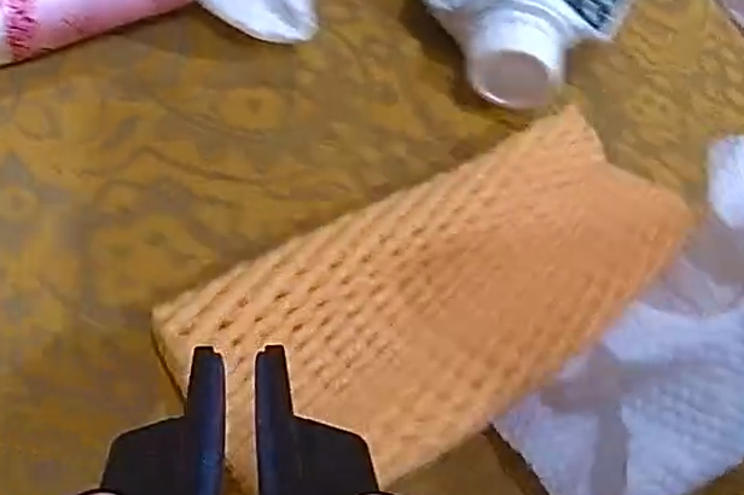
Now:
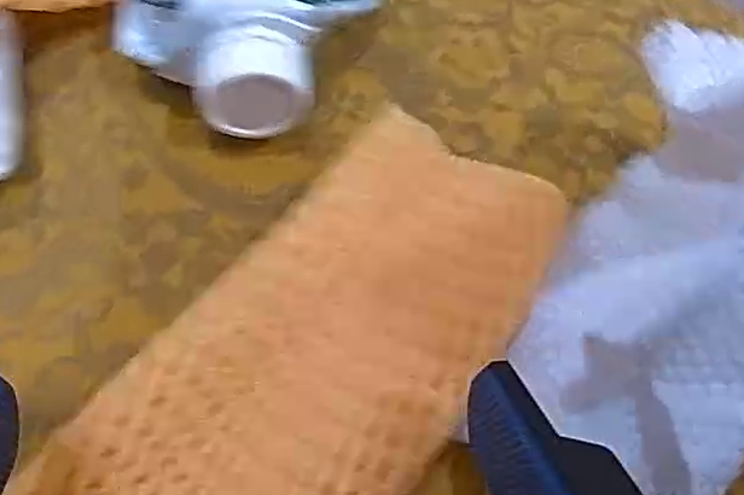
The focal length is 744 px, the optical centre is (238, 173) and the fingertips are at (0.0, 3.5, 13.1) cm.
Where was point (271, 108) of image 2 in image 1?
[525, 87]
